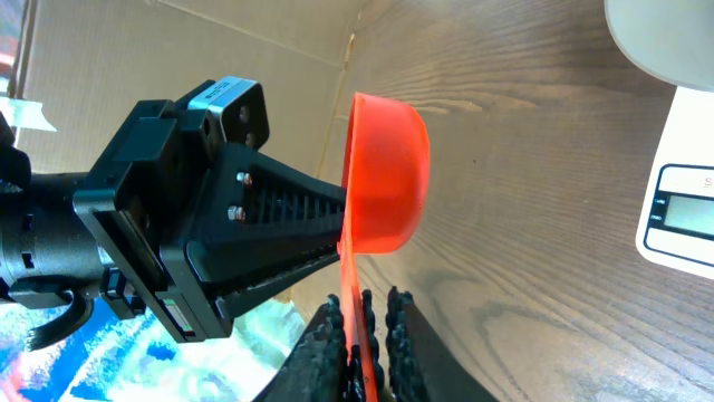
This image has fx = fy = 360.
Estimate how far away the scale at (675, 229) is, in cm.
22.4
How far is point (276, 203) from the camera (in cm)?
16.4
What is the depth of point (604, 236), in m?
0.27
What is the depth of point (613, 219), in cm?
26.5
